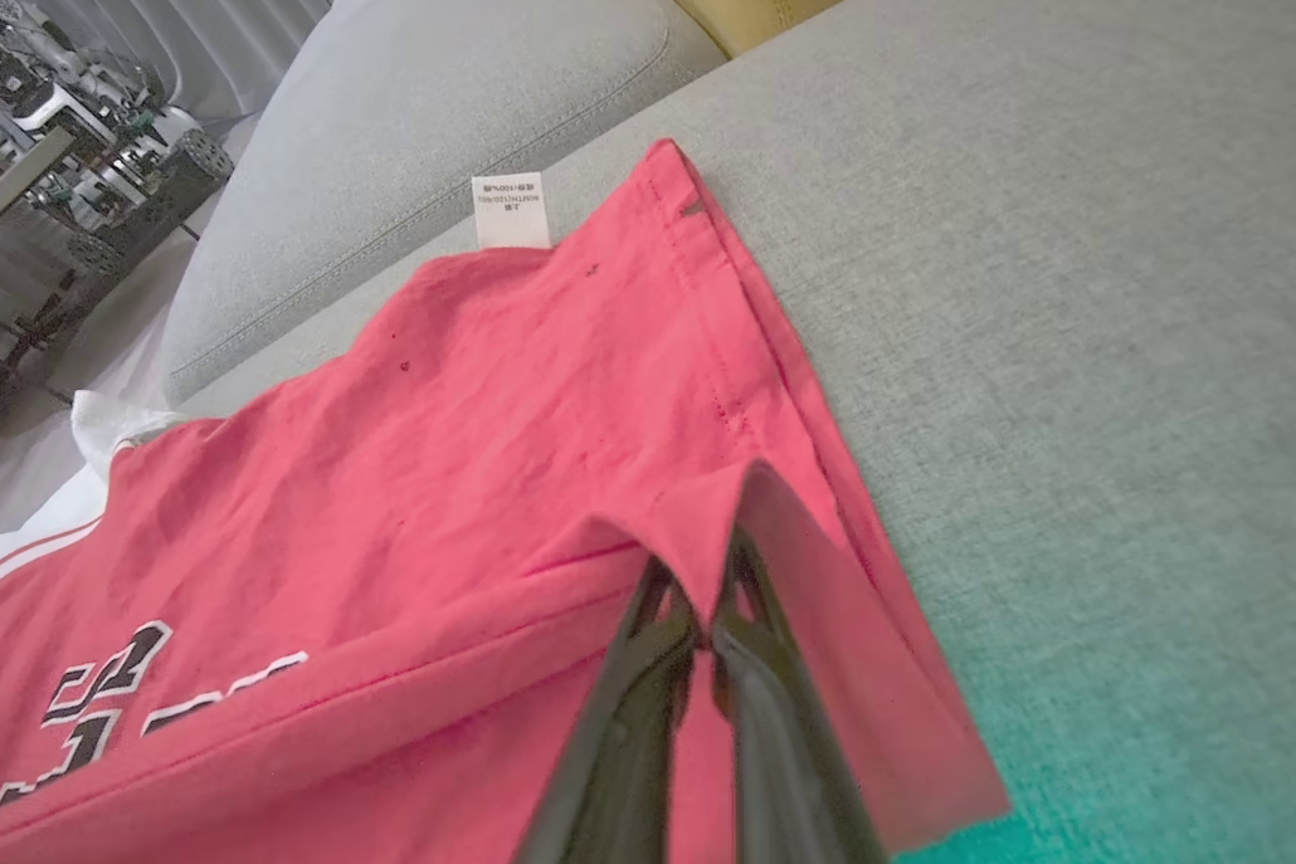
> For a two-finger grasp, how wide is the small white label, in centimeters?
2.5
